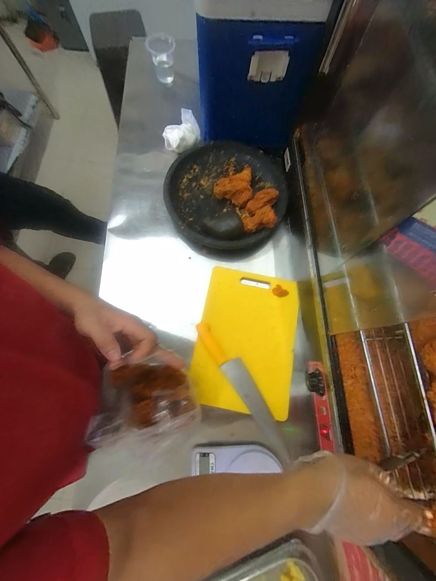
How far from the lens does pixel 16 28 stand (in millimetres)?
1679

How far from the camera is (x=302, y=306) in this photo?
0.649m

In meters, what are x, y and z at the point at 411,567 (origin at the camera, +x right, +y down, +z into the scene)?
(0.225, 0.323, 0.268)

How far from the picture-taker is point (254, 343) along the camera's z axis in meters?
0.602

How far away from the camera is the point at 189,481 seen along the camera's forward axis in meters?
0.298

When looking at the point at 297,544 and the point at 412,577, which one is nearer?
the point at 412,577

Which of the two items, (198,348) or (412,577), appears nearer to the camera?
(412,577)

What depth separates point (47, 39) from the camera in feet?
5.593

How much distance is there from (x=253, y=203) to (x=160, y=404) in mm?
568

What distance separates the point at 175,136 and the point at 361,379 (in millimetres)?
815

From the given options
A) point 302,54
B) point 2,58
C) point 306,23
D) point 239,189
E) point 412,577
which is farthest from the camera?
point 2,58

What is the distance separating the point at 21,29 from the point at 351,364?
2.949 metres

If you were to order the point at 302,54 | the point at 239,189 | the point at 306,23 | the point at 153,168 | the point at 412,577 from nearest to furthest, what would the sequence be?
1. the point at 412,577
2. the point at 306,23
3. the point at 302,54
4. the point at 239,189
5. the point at 153,168

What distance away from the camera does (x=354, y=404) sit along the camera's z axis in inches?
17.32

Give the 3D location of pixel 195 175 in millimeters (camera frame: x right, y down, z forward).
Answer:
(-70, -353, 706)

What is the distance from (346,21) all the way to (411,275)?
0.477 metres

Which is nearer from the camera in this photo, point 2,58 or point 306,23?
point 306,23

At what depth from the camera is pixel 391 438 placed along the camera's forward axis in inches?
16.43

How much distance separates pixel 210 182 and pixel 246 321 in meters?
0.431

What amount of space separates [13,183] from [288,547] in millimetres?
1230

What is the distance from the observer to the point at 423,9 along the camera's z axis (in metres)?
0.437

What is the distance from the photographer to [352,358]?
0.459m

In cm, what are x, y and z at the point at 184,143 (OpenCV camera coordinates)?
(-10.5, -46.1, 72.4)
